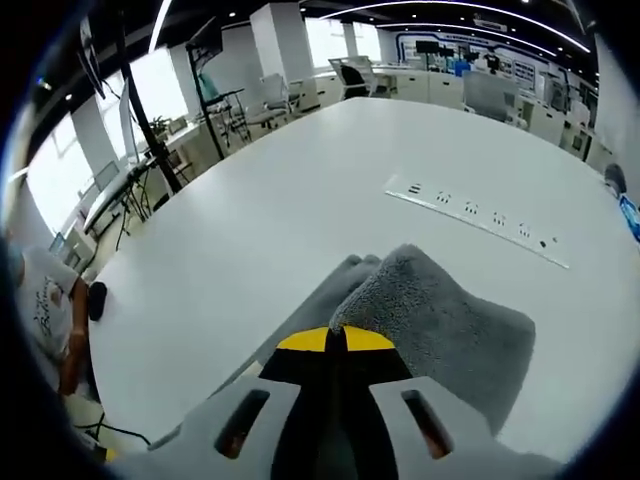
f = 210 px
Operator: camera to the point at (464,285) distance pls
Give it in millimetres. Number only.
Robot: 172
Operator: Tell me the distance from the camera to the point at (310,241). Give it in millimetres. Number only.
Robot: 245
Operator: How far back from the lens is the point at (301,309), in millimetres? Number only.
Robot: 182
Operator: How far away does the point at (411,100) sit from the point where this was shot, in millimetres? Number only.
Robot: 2038
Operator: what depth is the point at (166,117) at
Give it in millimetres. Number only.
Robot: 2548
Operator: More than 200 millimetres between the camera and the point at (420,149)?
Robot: yes
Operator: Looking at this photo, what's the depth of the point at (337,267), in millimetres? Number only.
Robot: 213
